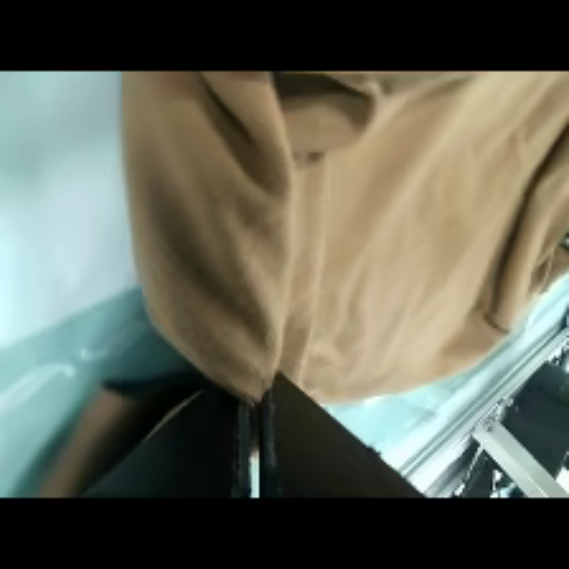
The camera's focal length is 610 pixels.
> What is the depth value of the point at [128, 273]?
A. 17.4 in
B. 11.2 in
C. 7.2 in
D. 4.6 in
C.
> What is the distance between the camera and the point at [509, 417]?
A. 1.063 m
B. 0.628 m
B.
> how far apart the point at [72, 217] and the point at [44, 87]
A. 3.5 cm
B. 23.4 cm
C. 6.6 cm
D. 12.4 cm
A.
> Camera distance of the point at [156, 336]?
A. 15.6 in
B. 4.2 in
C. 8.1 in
C.
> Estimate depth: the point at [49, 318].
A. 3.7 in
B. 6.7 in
B.
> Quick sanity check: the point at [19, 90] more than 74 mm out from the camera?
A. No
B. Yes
B.
